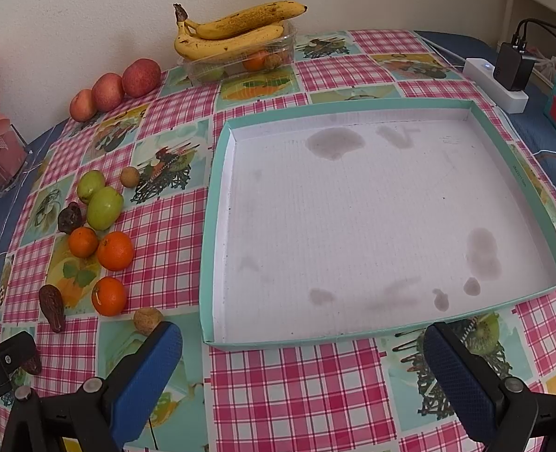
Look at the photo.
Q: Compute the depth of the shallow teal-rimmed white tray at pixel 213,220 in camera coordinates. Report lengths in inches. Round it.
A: 9
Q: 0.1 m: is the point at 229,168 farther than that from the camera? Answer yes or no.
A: Yes.
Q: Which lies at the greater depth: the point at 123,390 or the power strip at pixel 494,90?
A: power strip at pixel 494,90
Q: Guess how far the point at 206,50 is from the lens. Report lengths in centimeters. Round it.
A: 36
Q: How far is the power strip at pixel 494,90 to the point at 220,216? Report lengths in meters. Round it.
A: 0.41
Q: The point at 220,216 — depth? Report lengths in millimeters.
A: 253
